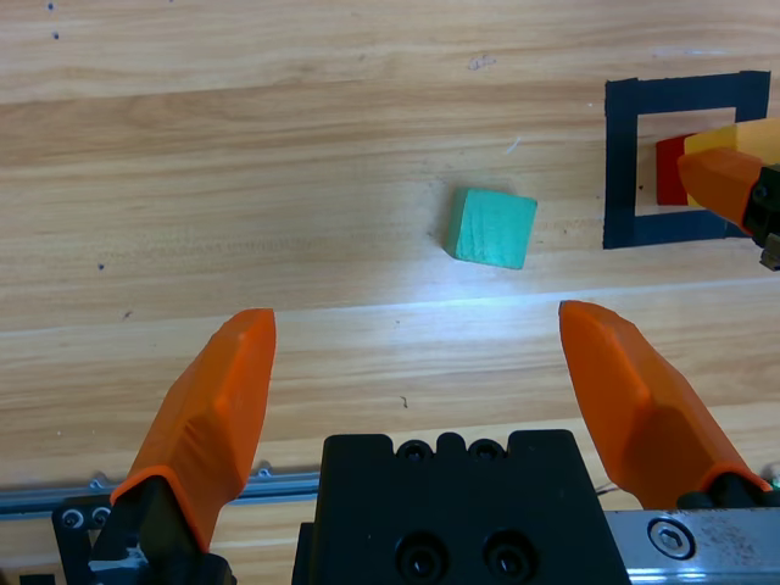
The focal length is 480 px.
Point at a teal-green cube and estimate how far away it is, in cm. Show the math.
Location: (491, 222)
Edges: (484, 264), (497, 192)
Apparent size = sqrt((497 - 484)^2 + (264 - 192)^2) = 73 px
Actual size: about 4.0 cm
Depth = focal length * actual size / apparent size = 480 * 4.0 / 73 = 26.3 cm
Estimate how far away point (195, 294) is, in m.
0.31
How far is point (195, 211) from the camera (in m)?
0.30
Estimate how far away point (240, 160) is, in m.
0.30
